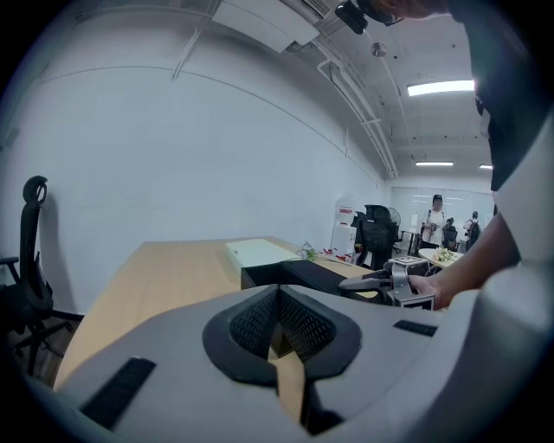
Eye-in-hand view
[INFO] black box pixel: 294,276
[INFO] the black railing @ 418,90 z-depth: Not in this picture
